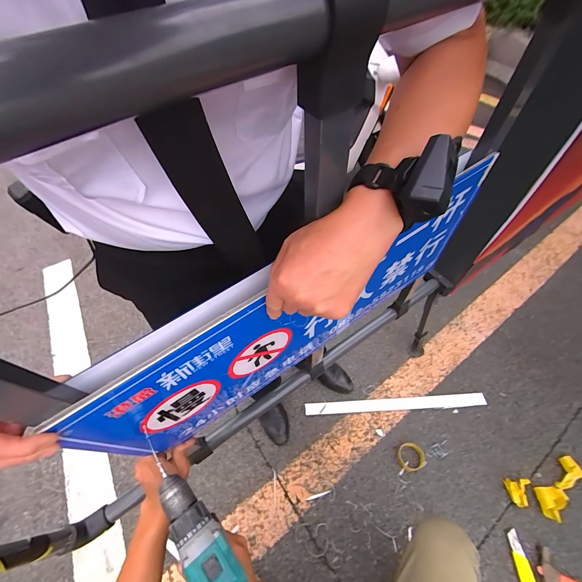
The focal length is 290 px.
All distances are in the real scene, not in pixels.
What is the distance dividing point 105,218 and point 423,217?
32.8 cm

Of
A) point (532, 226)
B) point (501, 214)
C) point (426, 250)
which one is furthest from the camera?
point (532, 226)

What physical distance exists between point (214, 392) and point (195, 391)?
4.3 cm

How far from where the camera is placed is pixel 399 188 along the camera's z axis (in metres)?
0.251

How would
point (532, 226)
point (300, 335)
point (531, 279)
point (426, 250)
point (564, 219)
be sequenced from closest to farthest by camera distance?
point (300, 335), point (426, 250), point (532, 226), point (531, 279), point (564, 219)

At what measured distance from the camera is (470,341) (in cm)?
127.4

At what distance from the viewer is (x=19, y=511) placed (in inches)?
39.87

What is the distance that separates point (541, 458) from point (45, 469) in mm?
1775

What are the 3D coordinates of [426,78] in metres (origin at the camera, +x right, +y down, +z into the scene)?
(0.138, -0.216, 0.298)

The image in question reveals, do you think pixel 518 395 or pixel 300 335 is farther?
pixel 518 395

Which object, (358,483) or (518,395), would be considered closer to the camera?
(358,483)

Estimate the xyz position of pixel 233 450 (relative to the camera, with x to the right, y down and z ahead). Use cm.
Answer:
(-21.3, 58.9, 108.4)

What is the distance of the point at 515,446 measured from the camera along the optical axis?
3.445ft

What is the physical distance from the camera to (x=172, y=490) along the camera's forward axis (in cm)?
42.5

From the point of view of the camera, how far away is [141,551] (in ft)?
1.601

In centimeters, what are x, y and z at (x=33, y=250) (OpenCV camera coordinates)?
(-165.5, -25.9, 188.3)

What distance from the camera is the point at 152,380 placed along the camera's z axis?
12.56 inches

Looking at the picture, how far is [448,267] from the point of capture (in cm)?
98.5

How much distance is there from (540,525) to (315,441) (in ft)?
2.334

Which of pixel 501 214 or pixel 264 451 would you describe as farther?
pixel 264 451

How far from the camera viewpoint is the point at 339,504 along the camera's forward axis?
37.66 inches

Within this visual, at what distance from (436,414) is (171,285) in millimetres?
1095

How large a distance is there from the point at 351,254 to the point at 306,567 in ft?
3.474
